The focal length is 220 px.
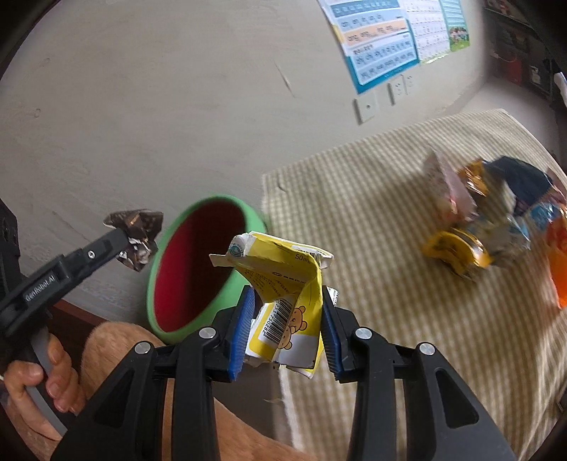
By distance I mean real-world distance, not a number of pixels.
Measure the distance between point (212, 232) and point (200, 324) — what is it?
229 millimetres

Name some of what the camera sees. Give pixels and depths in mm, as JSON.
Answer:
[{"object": "yellow carton", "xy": [284, 284], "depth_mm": 133}]

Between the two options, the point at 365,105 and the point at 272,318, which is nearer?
the point at 272,318

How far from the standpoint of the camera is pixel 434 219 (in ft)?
0.665

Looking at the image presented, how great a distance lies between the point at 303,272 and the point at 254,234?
40 mm

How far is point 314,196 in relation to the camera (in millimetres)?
296

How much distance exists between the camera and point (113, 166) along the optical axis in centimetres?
32.9

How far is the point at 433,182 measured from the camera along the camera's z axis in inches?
7.82

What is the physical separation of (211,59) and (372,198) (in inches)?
15.58

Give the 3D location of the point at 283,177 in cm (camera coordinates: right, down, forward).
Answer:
(-0.1, -10.1, 34.5)

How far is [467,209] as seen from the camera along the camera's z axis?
0.157 metres

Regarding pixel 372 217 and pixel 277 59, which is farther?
pixel 277 59

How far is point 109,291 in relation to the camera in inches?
19.20

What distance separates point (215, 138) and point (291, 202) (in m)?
0.253

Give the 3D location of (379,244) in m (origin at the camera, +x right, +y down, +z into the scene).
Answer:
(0.104, 0.006, 0.221)

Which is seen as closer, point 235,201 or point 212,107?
point 235,201

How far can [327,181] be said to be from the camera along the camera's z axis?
0.296 m

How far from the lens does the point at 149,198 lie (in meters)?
0.417
